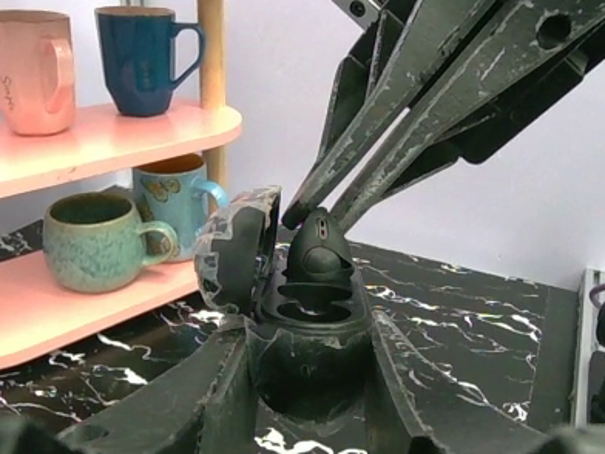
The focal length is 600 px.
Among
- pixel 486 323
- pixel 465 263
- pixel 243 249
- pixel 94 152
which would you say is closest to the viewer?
pixel 243 249

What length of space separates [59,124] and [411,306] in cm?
44.0

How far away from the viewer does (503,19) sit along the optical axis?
145mm

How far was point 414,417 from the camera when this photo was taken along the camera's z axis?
8.1 centimetres

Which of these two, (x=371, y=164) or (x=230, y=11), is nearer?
(x=371, y=164)

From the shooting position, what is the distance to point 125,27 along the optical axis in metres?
0.64

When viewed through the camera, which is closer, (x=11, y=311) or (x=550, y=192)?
(x=11, y=311)

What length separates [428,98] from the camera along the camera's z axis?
15.1 centimetres

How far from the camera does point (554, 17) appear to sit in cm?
14.6

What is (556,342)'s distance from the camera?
0.67 m

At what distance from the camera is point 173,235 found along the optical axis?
0.66 m

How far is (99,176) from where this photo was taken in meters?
0.87

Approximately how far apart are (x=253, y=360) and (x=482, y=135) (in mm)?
124

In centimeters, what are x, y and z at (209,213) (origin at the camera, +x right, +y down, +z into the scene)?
(-11.1, -1.5, 72.7)

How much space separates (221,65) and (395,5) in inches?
22.32

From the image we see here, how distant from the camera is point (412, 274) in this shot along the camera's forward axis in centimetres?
79.3

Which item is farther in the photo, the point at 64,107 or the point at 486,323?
the point at 486,323

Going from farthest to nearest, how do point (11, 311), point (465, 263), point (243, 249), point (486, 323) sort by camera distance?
point (465, 263)
point (486, 323)
point (11, 311)
point (243, 249)

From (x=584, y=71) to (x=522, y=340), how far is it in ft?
1.79

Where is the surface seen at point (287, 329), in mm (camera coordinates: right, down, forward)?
(-3, 19, 113)

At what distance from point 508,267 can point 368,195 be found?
0.76 meters

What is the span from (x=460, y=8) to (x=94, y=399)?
1.680 ft

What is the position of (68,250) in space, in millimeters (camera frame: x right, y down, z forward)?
(-241, 25, 626)
